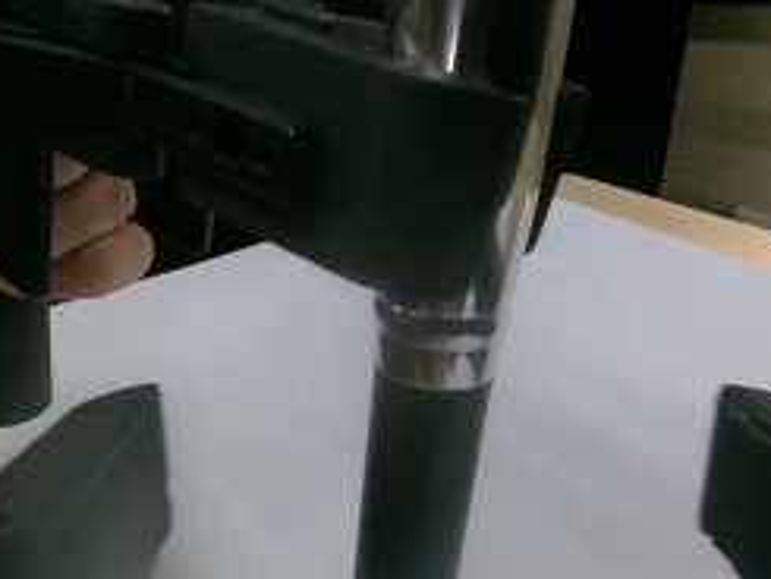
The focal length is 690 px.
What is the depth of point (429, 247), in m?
0.062
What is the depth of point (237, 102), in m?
0.064
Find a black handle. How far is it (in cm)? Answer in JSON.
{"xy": [426, 429], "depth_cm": 7.4}
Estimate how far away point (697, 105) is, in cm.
152.5
